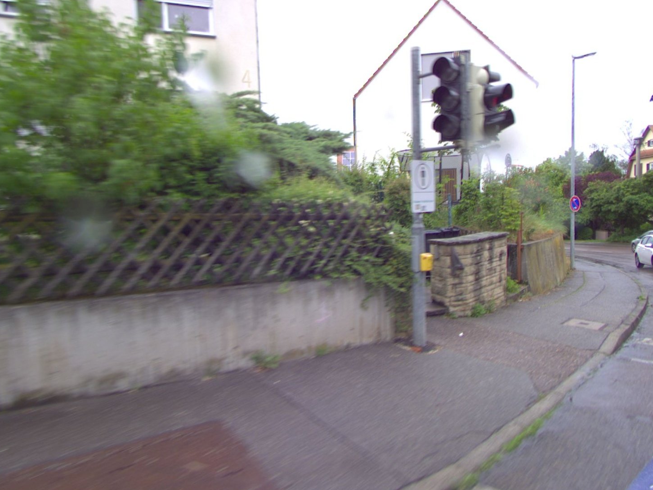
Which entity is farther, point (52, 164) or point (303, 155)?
point (303, 155)

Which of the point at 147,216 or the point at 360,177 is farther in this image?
the point at 360,177

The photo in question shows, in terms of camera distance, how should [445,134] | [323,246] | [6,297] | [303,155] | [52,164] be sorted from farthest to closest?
[303,155]
[323,246]
[445,134]
[6,297]
[52,164]

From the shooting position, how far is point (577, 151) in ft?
199

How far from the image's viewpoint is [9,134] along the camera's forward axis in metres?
3.74

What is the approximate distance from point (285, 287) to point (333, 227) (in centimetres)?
90

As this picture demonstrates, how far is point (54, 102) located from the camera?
331cm

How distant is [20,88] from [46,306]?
155cm

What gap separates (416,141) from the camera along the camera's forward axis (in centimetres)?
537

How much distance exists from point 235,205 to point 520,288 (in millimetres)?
7256

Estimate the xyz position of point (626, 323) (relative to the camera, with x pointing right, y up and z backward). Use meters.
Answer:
(4.80, -1.21, -7.35)

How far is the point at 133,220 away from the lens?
3.65 meters

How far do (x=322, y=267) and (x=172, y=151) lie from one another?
6.35 feet

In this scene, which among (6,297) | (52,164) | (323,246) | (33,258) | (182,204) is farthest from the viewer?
(323,246)

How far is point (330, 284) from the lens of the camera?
191 inches

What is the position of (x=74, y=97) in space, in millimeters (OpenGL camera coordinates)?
(-1931, 1087, -3336)

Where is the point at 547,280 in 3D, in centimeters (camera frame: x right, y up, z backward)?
(539, -84, -1110)

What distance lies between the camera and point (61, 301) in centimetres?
349

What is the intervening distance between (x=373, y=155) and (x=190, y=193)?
20.0 m

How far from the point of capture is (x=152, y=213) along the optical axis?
377cm

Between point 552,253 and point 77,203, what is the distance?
38.0ft

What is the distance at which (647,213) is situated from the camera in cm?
3865

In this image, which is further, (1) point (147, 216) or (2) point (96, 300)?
(1) point (147, 216)
